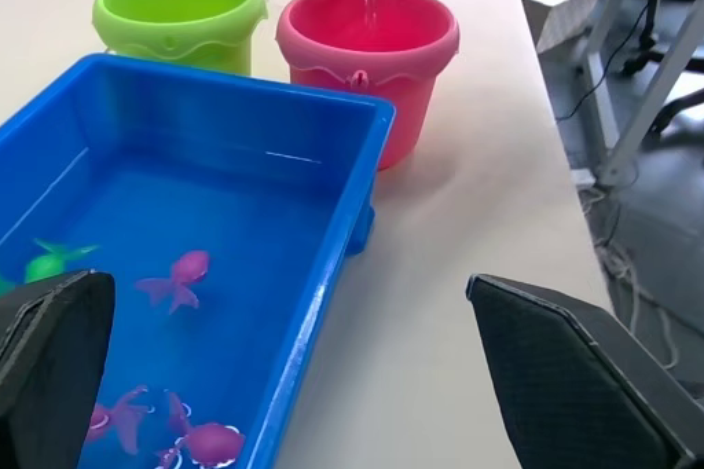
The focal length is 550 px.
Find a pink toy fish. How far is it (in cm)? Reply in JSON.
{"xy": [189, 270], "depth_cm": 29.0}
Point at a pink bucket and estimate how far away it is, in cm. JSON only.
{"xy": [391, 59], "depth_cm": 32.0}
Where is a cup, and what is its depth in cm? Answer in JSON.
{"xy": [151, 25], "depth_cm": 34.5}
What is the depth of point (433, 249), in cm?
33.0
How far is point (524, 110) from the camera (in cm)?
44.4
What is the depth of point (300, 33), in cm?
36.2
